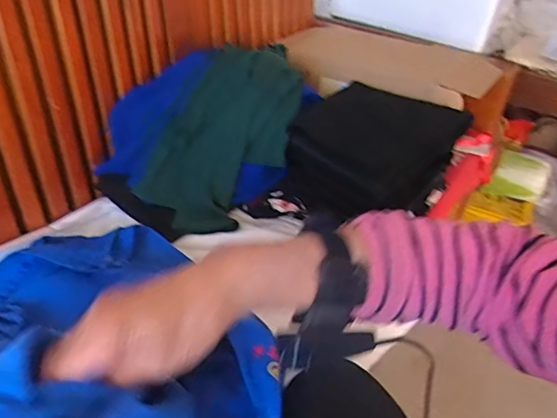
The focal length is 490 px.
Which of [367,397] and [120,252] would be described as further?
[120,252]

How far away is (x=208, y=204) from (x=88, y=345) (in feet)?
1.72

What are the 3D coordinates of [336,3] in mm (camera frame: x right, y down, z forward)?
(217, -770, 1847)

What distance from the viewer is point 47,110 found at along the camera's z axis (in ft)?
2.45

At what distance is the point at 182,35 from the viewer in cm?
94.9

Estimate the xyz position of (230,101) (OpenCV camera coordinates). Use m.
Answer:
(-0.077, -0.173, 0.794)

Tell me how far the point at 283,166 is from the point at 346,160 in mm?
115

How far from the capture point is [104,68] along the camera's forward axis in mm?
819

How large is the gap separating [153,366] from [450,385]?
76.8 centimetres

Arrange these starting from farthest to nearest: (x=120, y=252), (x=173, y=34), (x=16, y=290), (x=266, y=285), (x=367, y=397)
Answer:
1. (x=173, y=34)
2. (x=120, y=252)
3. (x=16, y=290)
4. (x=367, y=397)
5. (x=266, y=285)

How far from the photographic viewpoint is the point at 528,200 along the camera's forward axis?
1.55 meters

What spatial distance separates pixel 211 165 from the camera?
0.80 metres

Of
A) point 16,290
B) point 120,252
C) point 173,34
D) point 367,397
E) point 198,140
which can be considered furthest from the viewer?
point 173,34

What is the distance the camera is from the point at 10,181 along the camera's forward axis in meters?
0.72

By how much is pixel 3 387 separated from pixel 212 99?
23.95 inches

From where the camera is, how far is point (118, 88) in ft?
2.80

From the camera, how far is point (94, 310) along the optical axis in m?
0.30

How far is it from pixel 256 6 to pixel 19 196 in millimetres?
661

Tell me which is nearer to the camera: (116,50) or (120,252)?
(120,252)

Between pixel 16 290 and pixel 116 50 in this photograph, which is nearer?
pixel 16 290

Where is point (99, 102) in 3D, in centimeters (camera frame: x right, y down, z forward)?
(-29.9, -17.8, 82.3)

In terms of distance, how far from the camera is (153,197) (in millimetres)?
811

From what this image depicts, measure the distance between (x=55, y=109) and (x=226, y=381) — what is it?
19.88 inches
